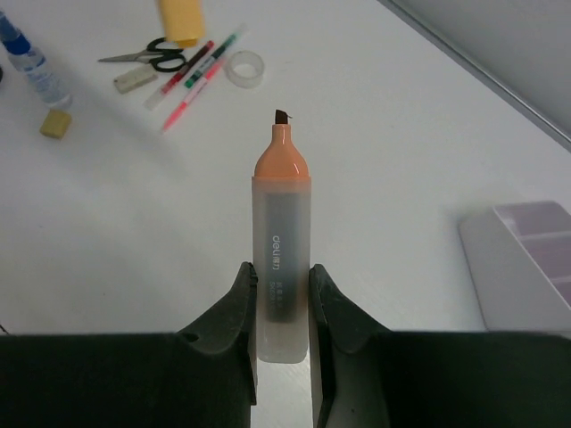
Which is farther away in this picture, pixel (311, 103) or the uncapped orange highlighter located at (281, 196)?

That's pixel (311, 103).

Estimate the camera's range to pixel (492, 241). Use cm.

Looks like 40.6 centimetres.

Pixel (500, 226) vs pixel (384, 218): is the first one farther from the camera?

no

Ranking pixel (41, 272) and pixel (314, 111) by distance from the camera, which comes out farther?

Pixel (314, 111) lies farther out.

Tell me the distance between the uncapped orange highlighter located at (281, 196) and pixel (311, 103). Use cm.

Looks like 40.5 centimetres.

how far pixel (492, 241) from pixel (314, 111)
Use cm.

Roughly 28.3 centimetres.

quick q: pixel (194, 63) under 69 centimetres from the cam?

yes

